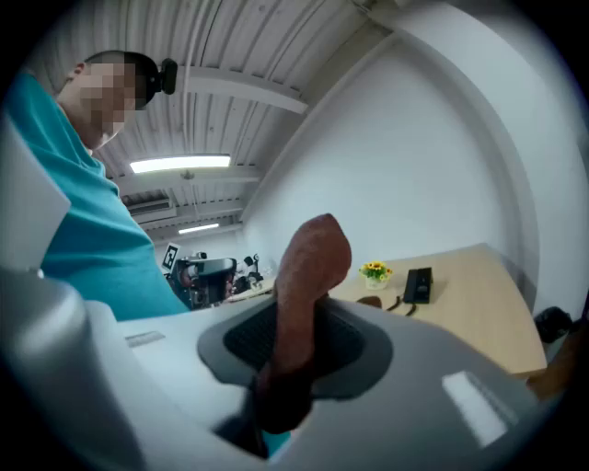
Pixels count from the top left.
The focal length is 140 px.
[INFO] the surface at (416, 236) camera depth: 0.88 meters
[INFO] real distance the surface at (416, 236) to the surface at (313, 111): 1.68 meters
[INFO] the surface at (263, 142) vs the surface at (382, 246) nearer camera: the surface at (382, 246)
